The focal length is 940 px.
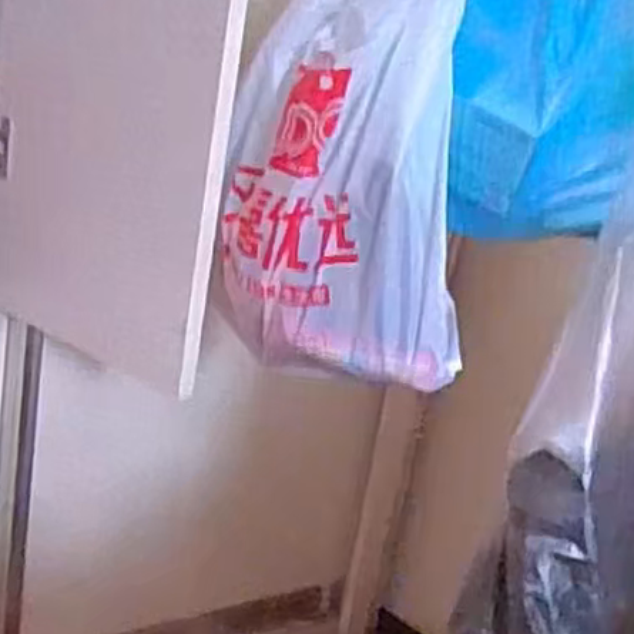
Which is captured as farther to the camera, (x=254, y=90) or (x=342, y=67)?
(x=254, y=90)

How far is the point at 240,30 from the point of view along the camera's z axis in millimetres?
745

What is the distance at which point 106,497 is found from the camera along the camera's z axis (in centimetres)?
115.0

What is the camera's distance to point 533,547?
0.626 metres

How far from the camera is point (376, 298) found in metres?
0.683

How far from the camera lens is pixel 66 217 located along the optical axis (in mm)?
1010

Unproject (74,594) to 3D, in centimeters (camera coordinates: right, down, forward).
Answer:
(-31.4, 36.1, 116.7)

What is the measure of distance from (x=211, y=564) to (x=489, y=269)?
60.2 cm

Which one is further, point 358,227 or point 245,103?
point 245,103

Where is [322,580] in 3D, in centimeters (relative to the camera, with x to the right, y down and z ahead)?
(0.8, 41.7, 146.2)

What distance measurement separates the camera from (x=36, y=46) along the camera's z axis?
97.8 cm

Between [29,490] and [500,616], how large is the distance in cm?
61.8

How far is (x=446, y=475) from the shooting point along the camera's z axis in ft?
5.046

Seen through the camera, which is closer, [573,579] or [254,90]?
[573,579]

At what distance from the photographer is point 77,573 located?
45.64 inches

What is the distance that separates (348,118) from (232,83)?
12.3 centimetres

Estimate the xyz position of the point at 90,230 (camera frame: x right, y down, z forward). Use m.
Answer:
(-0.249, -0.094, 1.023)

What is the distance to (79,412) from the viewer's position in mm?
1059

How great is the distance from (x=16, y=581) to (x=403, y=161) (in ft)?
2.399

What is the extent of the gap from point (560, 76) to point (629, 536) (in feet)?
1.004

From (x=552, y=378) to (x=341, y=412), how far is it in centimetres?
72.4
